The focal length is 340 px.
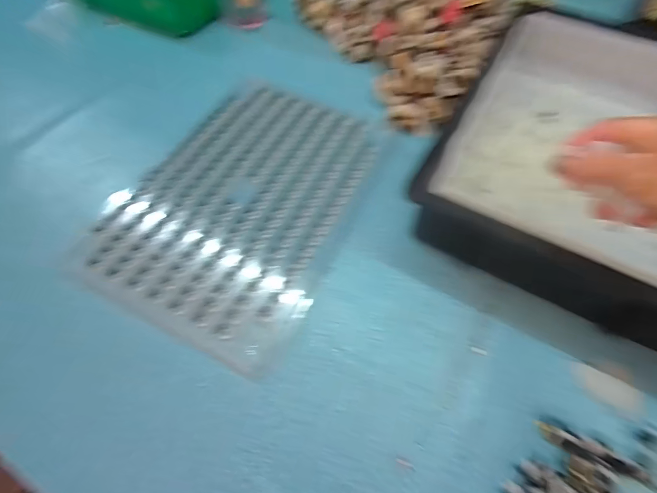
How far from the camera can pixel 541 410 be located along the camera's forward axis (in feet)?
1.01

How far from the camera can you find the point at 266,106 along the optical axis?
1.671ft

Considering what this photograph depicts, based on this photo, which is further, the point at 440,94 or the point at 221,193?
the point at 440,94

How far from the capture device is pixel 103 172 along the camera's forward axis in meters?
0.60

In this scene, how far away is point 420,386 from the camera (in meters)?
0.32

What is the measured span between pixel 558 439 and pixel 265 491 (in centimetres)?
24.8

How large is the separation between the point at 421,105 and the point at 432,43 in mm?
109

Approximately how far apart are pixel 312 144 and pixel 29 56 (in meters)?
0.47

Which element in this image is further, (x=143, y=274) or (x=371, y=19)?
(x=371, y=19)

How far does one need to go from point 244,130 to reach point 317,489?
0.43 metres

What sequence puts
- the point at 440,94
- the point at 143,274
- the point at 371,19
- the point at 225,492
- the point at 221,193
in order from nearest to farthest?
the point at 225,492, the point at 143,274, the point at 221,193, the point at 440,94, the point at 371,19

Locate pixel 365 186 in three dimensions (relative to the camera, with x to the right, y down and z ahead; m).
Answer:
(0.048, -0.078, 0.441)

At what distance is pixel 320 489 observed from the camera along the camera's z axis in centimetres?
27.8

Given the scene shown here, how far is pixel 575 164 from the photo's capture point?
0.26 meters

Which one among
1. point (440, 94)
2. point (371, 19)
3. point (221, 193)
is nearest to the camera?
point (221, 193)

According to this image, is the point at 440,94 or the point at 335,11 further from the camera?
the point at 335,11

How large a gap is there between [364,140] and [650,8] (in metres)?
0.53

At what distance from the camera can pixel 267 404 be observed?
311 mm

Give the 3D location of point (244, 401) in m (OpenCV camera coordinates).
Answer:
(-0.077, 0.141, 0.313)

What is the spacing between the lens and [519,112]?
507mm

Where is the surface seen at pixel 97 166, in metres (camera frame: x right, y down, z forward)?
(-0.391, -0.136, 0.581)

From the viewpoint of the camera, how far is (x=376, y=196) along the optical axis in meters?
0.43

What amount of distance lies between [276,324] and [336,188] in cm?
19.0
